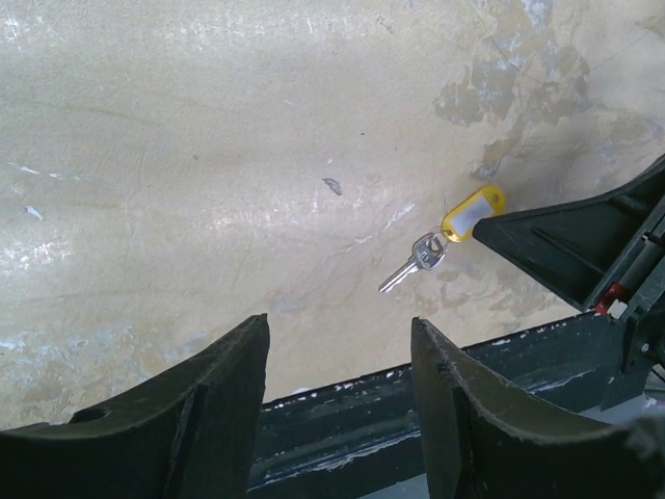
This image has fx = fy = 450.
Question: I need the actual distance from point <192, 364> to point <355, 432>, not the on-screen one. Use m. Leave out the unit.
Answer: 0.260

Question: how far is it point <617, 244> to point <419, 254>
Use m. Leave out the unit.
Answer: 0.118

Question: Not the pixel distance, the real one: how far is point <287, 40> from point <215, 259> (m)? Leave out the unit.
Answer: 0.121

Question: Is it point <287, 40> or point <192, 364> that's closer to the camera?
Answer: point <192, 364>

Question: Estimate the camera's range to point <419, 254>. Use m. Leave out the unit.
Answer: 0.300

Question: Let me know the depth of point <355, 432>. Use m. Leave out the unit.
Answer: 0.331

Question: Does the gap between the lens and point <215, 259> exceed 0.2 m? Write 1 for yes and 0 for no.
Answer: 1

